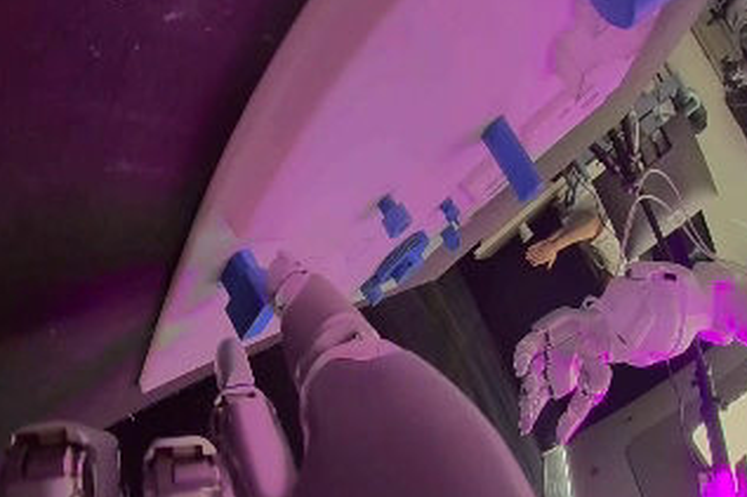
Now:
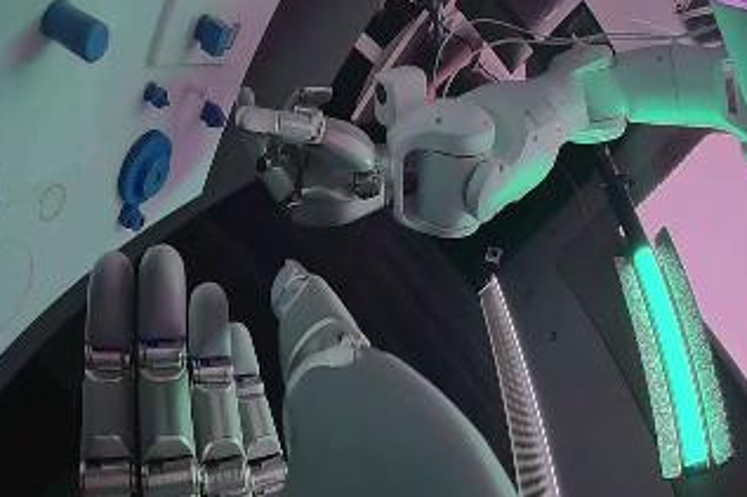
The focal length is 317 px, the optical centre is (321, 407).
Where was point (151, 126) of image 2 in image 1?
[426, 228]
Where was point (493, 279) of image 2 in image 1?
[561, 445]
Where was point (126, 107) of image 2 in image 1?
[430, 207]
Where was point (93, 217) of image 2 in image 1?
[355, 277]
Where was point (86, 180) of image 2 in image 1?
[378, 246]
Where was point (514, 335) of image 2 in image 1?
out of view
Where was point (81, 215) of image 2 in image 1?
[355, 271]
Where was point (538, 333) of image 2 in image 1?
out of view
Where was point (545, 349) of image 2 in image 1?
out of view
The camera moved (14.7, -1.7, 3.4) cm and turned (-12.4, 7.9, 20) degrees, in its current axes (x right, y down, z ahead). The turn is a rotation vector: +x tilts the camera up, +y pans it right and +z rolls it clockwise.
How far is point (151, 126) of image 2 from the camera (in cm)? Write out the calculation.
Match in image 1: (426, 228)
Lens distortion: too large to triangulate
Depth ≈ 21.0 cm
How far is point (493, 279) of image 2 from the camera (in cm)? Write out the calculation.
Match in image 1: (561, 445)
Lens distortion: too large to triangulate
Depth ≈ 256.8 cm
